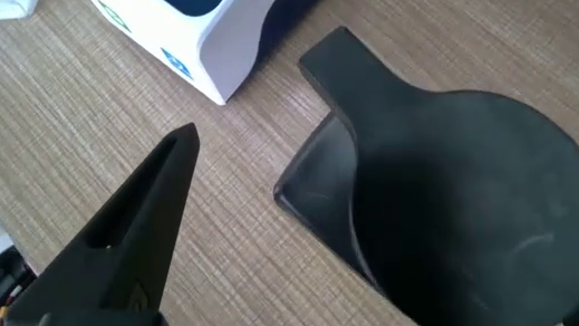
**Question:** If you measured straight from the spot at (233, 112) to the spot at (218, 223) with a ruler, what would you get?
(A) 1 cm
(B) 12 cm
(C) 3 cm
(D) 6 cm
**Answer:** (D)

**Question:** How far away from the viewer does the spot at (233, 221) sit?
(A) 18 cm
(B) 27 cm
**Answer:** (A)

**Question:** Report the depth value at the spot at (193, 112).
(A) 19 cm
(B) 12 cm
**Answer:** (A)

**Question:** Is the gap between the camera and the spot at (213, 262) smaller than 30 cm?
(A) No
(B) Yes
**Answer:** (B)

**Question:** distance camera the spot at (233, 112)
(A) 6 cm
(B) 34 cm
(C) 19 cm
(D) 11 cm
**Answer:** (C)

**Question:** what depth is the spot at (218, 223) at
(A) 9 cm
(B) 5 cm
(C) 18 cm
(D) 36 cm
**Answer:** (C)

**Question:** What is the depth value of the spot at (235, 238)?
(A) 33 cm
(B) 18 cm
**Answer:** (B)

**Question:** I'd like the distance from the camera to the spot at (206, 226).
(A) 10 cm
(B) 55 cm
(C) 18 cm
(D) 32 cm
**Answer:** (C)

